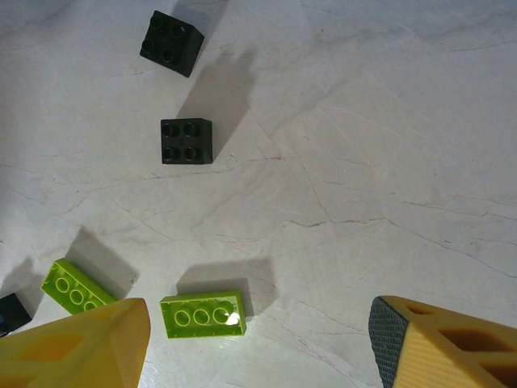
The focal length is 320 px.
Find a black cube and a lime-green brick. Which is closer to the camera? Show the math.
Black cube: at (173, 42), depth: about 21.1 cm
Lime-green brick: at (65, 284), depth: about 27.2 cm
Depths: 21.1 < 27.2
Closer to the camera: black cube
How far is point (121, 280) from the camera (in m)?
0.267
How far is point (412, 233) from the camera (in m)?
0.213
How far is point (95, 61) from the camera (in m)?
0.247
